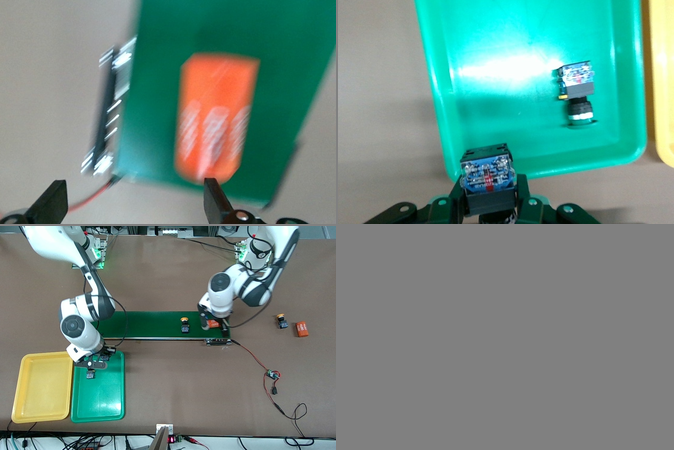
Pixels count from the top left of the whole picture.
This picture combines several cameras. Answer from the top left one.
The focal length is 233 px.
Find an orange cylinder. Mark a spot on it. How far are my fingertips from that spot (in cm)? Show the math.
Where the fingertips would meet: pixel (137, 184), depth ≈ 16.4 cm
Orange cylinder: pixel (216, 121), depth ≈ 17.0 cm
Forward = object depth - fingertip depth = 17.0 - 16.4 = 0.6 cm
Right of the fingertips ≈ 5.8 cm
Down from the fingertips ≈ -4.4 cm
Distance = √(forward² + right² + down²) = √(0.6² + 5.8² + (-4.4)²) = 7.3 cm
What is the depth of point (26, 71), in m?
0.27
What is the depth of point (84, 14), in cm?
24.4
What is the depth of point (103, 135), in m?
0.22
